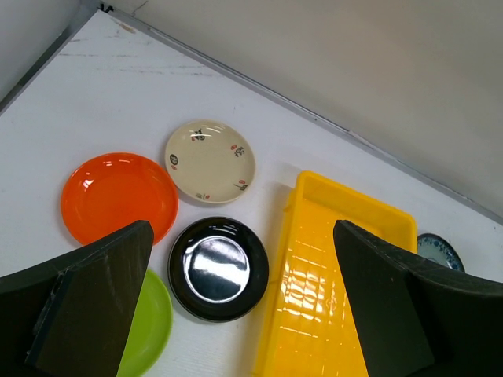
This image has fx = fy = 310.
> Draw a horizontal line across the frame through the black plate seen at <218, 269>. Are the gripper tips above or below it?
Above.
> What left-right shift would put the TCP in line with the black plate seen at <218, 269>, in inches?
1.8 inches left.
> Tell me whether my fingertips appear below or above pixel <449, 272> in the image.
Above.
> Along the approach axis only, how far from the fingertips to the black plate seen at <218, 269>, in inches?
4.5 inches.
